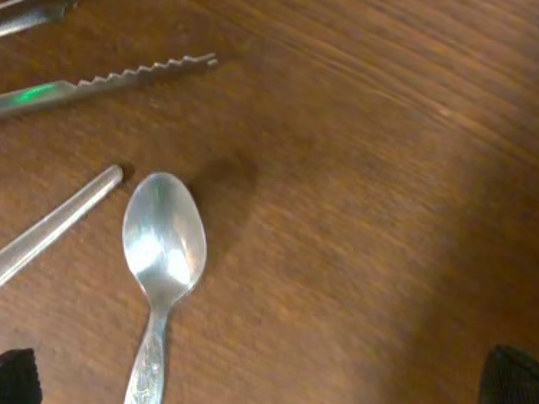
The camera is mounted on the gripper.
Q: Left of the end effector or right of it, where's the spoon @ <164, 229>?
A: Left.
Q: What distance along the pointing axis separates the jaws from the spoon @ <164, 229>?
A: 5.0 cm.
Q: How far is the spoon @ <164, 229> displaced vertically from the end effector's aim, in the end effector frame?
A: 0.6 cm up.
